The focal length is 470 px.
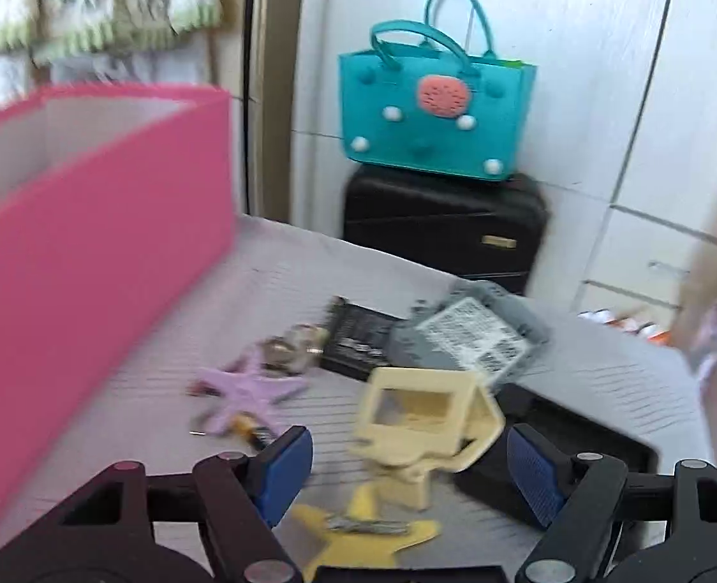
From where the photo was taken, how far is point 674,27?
64.6cm

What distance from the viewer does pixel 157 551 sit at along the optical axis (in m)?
0.057

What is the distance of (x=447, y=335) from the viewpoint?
251 millimetres

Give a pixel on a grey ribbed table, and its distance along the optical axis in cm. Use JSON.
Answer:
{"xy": [171, 397], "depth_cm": 22.0}

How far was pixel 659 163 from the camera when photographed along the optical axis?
2.629 feet

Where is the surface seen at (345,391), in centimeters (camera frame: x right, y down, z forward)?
(-0.7, 5.0, 23.4)

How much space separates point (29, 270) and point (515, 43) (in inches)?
35.52

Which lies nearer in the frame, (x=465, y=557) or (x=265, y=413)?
(x=465, y=557)

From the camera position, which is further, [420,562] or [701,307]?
[701,307]

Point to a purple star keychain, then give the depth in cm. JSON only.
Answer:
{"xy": [244, 390], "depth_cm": 22.0}

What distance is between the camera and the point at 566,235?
3.175 ft

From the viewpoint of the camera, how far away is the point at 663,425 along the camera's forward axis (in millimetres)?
222

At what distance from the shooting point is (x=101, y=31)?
77.9 centimetres

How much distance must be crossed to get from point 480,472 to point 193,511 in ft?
0.437

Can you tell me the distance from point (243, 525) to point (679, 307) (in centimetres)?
115.7

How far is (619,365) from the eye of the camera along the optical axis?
0.261 metres

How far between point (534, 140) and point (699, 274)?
1.632 feet

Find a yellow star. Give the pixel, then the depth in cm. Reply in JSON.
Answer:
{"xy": [359, 551], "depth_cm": 15.6}

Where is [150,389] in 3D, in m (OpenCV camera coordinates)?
(-0.107, 0.047, 0.221)

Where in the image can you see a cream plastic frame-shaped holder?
(424, 422)

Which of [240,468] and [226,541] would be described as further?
[240,468]
